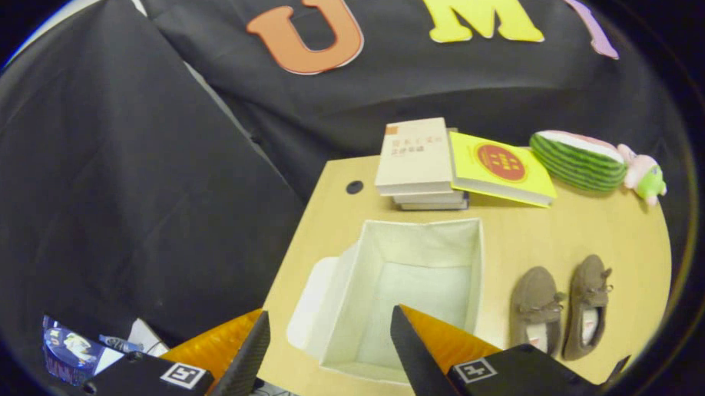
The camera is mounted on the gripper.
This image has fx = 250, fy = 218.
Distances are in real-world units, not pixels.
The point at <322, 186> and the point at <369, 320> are 52 centimeters apart.
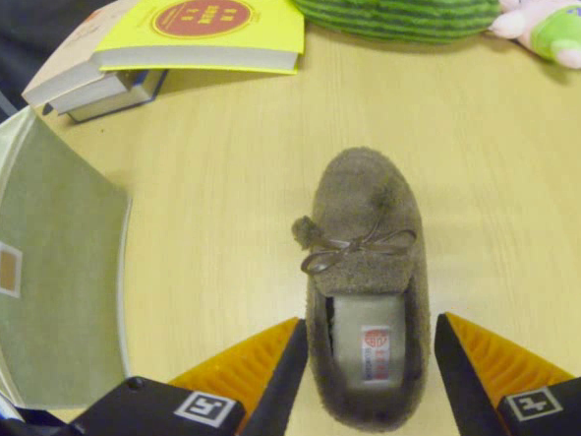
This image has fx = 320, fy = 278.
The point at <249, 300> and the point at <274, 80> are 30 centimeters apart.
